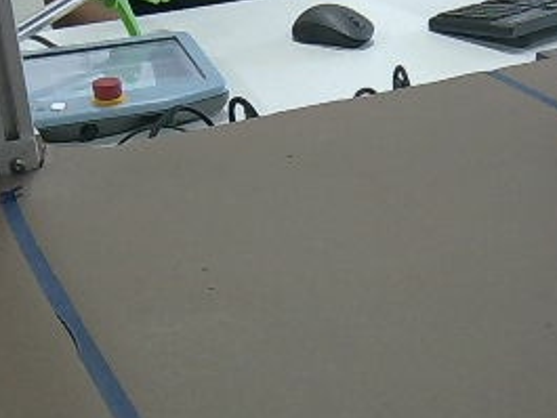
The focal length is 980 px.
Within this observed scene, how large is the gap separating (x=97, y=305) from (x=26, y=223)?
11.0 cm

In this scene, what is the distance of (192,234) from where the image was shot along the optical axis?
0.56m

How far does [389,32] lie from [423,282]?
0.82 metres

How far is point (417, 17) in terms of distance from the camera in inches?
52.61

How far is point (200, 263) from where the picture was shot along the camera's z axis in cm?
52.8

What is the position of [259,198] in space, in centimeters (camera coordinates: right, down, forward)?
(-1.1, -0.6, 59.9)

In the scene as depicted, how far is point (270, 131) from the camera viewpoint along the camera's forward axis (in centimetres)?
69.9

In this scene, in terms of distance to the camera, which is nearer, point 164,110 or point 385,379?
point 385,379

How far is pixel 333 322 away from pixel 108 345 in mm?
108

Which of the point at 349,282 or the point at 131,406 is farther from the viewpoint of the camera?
the point at 349,282

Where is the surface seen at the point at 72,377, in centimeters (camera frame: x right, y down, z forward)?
(-9.3, 7.6, 43.7)

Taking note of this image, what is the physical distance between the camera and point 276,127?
707mm

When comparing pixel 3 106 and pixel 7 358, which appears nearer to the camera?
pixel 7 358

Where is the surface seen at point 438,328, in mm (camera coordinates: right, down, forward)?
(76, 57, 463)

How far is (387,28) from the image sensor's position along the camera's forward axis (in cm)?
130.0

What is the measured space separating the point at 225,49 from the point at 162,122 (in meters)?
0.28

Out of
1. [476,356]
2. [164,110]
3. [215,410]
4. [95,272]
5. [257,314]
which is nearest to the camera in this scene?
[215,410]

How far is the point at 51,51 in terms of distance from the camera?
1.14 meters

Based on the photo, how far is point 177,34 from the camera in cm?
118.1

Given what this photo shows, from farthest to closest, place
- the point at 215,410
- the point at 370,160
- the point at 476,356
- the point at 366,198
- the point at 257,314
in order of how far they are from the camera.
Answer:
the point at 370,160 > the point at 366,198 > the point at 257,314 > the point at 476,356 > the point at 215,410

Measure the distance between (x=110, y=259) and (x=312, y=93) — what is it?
582 millimetres

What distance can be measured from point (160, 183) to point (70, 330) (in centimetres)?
17.1

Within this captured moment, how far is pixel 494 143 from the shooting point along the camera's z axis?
0.67 m
